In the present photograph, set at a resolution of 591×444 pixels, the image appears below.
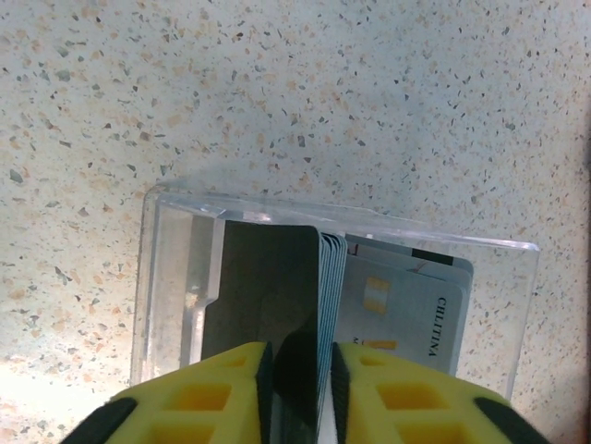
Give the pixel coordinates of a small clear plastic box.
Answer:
(174, 250)

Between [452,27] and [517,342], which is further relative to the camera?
[517,342]

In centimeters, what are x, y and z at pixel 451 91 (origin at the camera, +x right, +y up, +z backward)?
(7.4, 6.4, -17.2)

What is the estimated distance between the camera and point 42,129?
0.372 ft

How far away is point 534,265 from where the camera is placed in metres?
0.21

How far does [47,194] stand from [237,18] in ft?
0.29

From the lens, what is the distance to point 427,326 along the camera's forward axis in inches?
4.51

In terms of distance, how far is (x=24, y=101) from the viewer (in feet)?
0.36

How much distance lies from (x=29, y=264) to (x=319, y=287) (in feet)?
0.32

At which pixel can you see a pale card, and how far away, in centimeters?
(406,296), 11.7 centimeters

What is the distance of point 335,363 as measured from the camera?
0.08 metres

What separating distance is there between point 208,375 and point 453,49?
175 millimetres

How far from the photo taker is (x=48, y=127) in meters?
0.11

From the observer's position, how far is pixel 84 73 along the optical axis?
116mm

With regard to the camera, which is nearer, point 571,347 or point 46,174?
point 46,174

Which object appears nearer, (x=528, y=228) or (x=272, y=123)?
(x=272, y=123)

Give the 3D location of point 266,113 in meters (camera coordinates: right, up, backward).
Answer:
(-0.012, 0.043, -0.140)

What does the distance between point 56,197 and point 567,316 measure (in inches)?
11.34

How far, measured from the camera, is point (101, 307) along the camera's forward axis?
12.7cm
